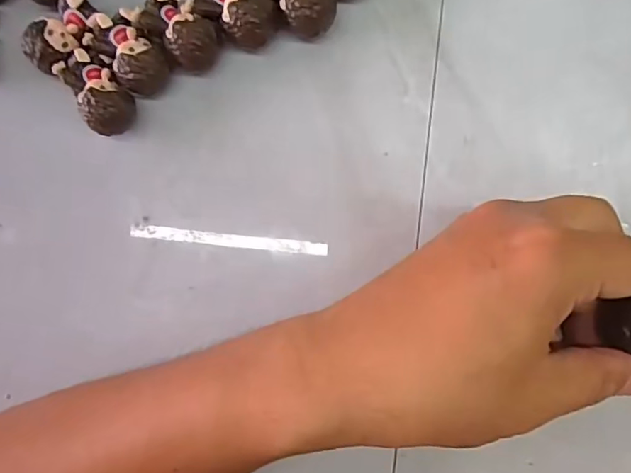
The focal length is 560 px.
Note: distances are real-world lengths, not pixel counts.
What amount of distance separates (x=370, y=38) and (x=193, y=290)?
0.148 meters

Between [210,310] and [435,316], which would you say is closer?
[435,316]

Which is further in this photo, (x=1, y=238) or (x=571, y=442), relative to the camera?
(x=1, y=238)

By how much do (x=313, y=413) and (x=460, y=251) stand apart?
0.248 feet

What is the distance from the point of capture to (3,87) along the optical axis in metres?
0.283

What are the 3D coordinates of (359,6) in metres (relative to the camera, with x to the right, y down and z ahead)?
(0.021, -0.111, 0.271)

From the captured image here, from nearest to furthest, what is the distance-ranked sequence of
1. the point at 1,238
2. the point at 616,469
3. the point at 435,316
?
the point at 435,316, the point at 616,469, the point at 1,238

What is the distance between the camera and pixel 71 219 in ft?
0.917

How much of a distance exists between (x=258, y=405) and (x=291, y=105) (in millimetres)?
146

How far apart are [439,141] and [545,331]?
11.1 centimetres

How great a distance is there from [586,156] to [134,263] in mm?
220

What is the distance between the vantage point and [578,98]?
258 mm

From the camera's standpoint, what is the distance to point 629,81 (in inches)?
10.08

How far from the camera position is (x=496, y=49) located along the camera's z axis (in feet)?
0.864

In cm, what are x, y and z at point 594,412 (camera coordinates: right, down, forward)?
(12.4, 7.8, 25.1)

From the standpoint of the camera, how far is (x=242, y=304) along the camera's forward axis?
0.266 meters

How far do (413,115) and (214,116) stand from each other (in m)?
0.096

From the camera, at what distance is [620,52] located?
0.844 feet

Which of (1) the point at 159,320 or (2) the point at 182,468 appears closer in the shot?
(2) the point at 182,468

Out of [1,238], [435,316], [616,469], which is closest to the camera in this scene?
[435,316]

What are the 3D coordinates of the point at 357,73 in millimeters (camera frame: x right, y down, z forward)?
(20, -78, 269)

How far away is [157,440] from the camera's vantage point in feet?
0.632

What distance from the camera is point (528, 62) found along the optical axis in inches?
10.29
